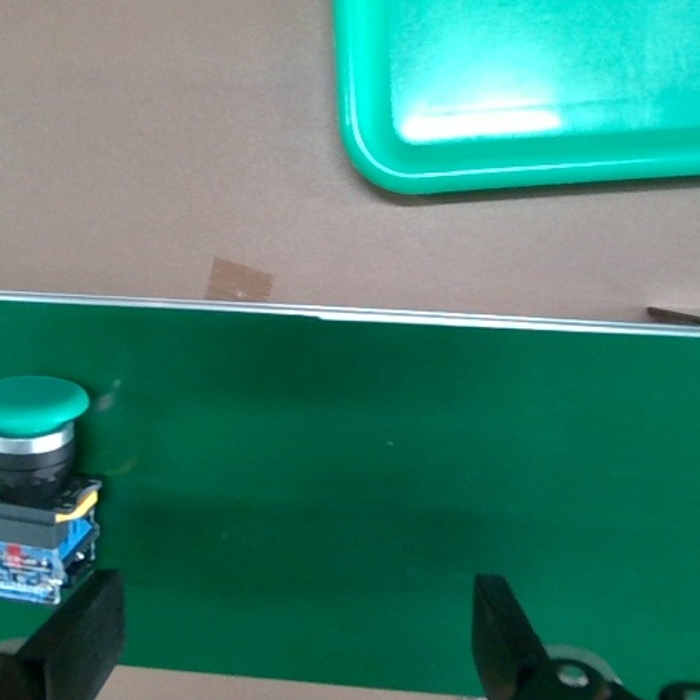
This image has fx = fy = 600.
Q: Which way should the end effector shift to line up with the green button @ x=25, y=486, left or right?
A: left
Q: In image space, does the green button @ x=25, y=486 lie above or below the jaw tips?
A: above
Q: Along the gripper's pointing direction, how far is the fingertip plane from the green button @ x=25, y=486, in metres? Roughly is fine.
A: 0.04
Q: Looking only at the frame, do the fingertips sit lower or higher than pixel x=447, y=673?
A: higher
